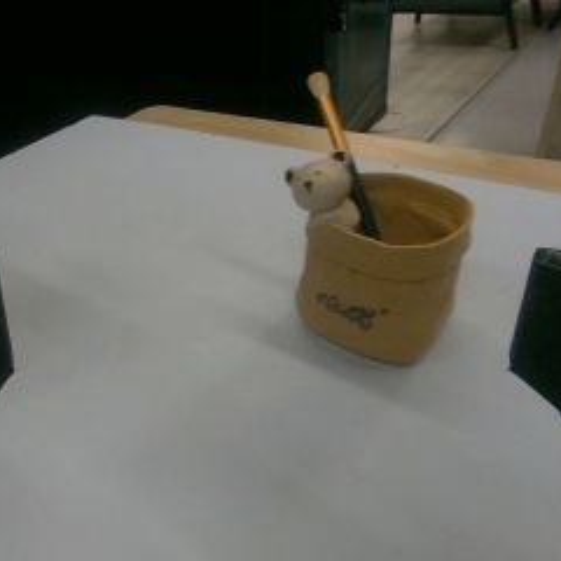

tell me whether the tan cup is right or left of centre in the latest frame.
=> Right
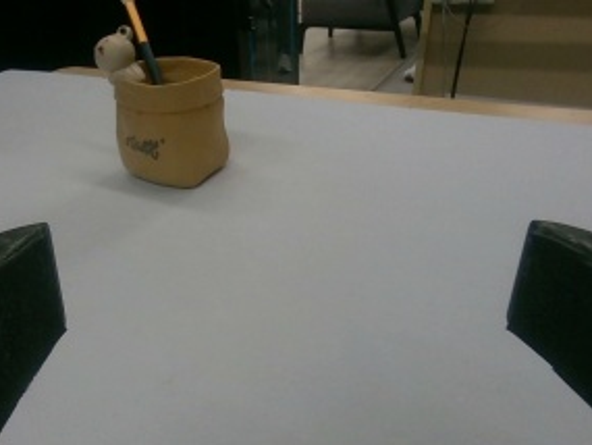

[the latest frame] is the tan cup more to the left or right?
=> Left
